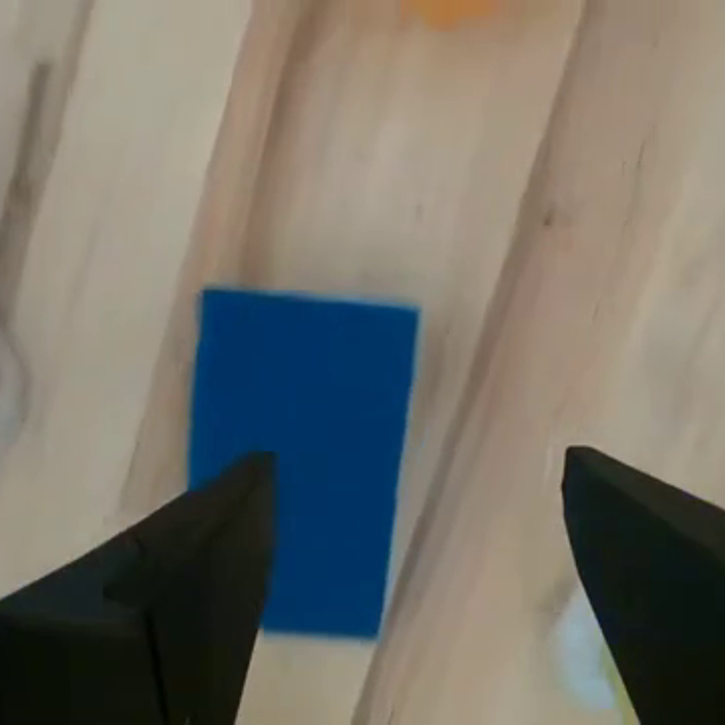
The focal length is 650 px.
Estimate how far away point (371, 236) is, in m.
0.197
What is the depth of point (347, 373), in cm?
19.3
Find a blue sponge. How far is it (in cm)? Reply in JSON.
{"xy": [305, 361], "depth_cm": 19.2}
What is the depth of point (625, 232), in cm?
20.2
